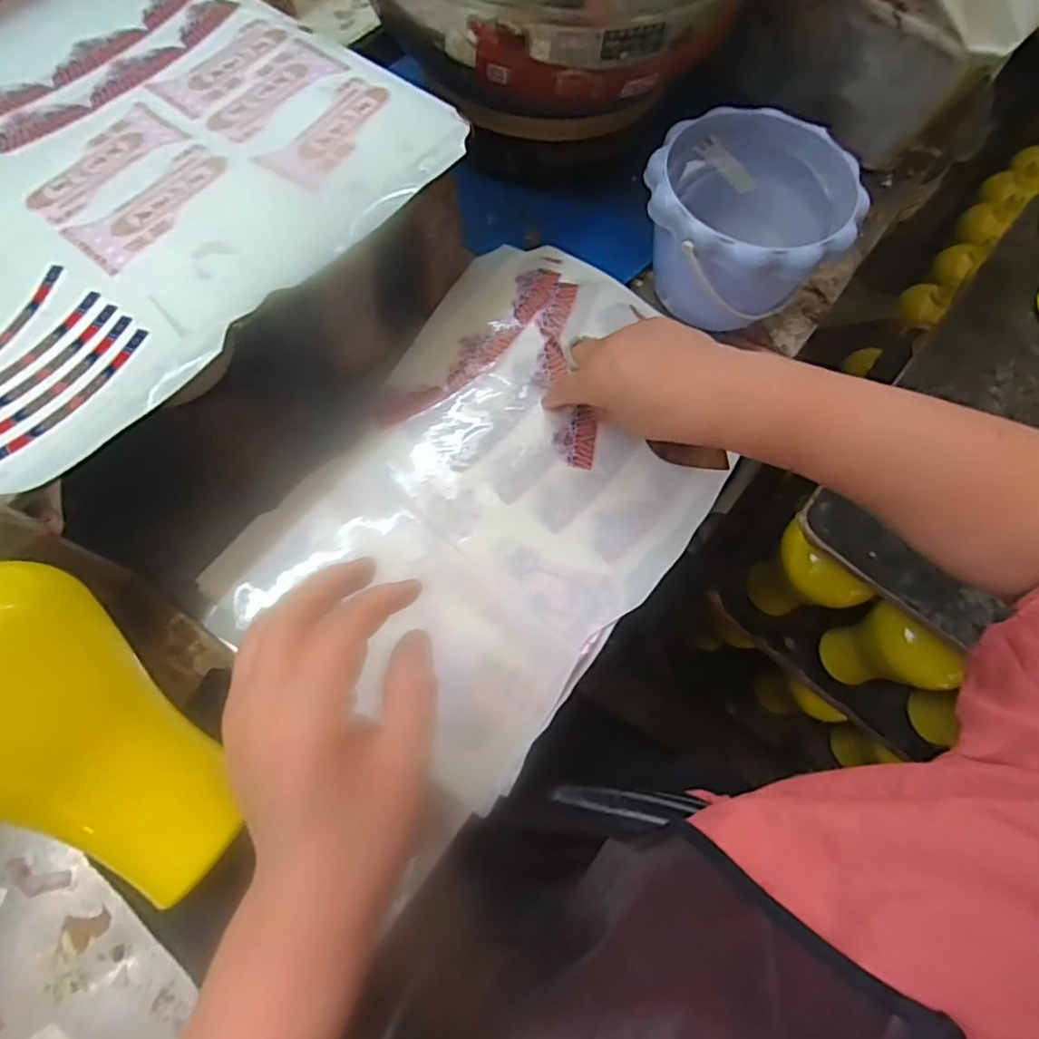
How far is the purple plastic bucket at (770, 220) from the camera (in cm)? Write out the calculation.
Opposite edges: (647, 204), (870, 204)
Actual size ≈ 18.5 cm
Size in the image = 870 − 647 = 223 px
Focal length ≈ 600 px
Depth = focal length × actual size ÷ size in the image = 600 × 18.5 ÷ 223 = 49.8 cm
